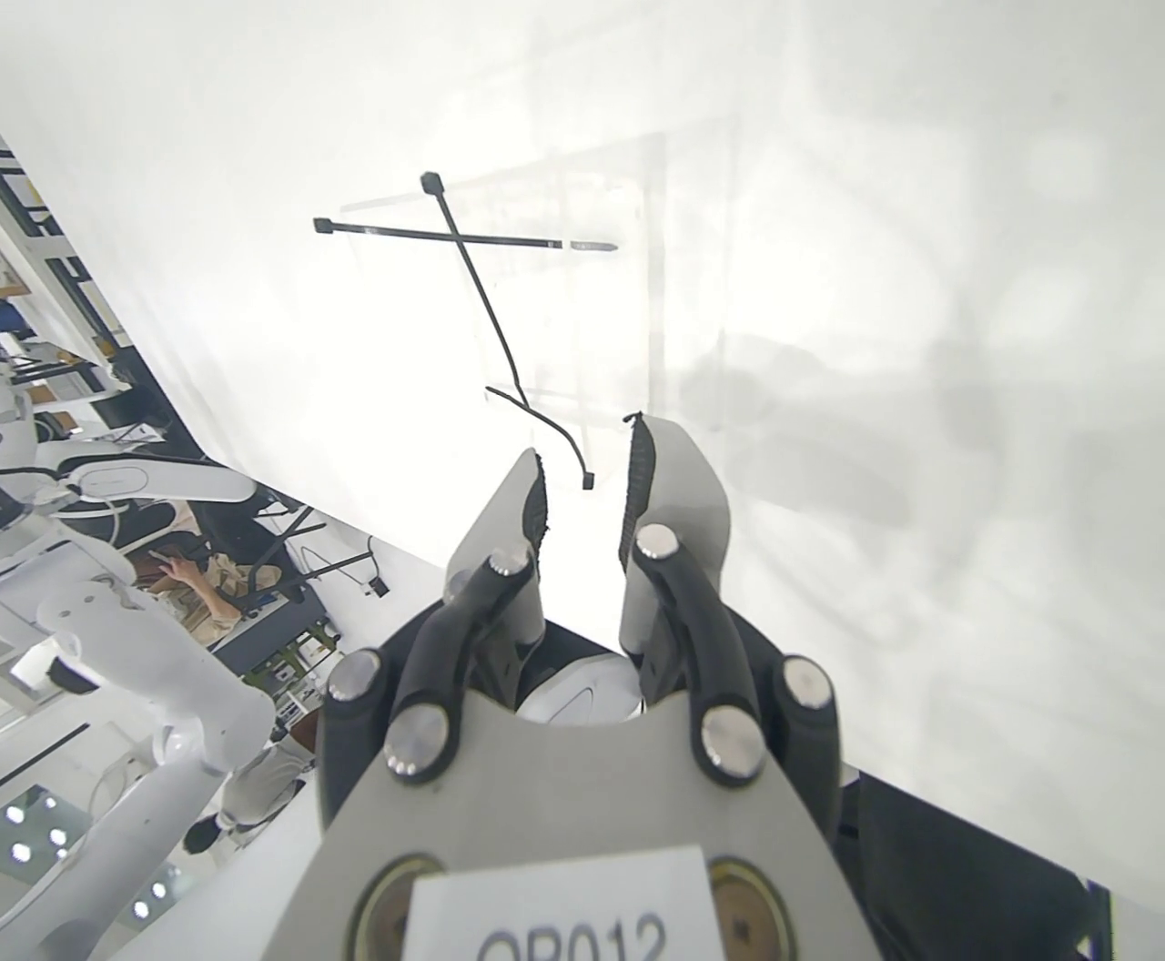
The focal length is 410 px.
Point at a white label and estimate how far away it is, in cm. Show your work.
Location: (644, 905)
Endpoints: (408, 915), (711, 902)
Span in the image = √((711 - 408)² + (915 - 902)²) = 303 px
Real span ≈ 3.2 cm
Depth = focal length × real span / span in the image = 410 × 3.2 / 303 = 4.3 cm
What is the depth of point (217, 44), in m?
0.187
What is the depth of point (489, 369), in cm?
19.9
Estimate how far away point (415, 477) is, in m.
0.297
